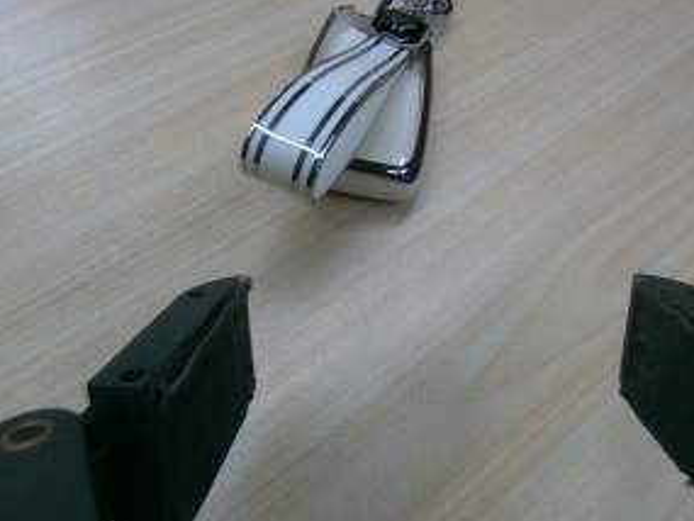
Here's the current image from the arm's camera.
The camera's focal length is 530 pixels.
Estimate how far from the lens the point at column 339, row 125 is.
roughly 11.8 centimeters

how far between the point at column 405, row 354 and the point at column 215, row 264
roughly 5.5 centimeters

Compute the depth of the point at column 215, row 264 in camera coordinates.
roughly 14.1 centimeters

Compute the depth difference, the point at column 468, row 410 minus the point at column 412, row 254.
roughly -2.2 centimeters

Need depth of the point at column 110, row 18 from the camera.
roughly 18.8 centimeters

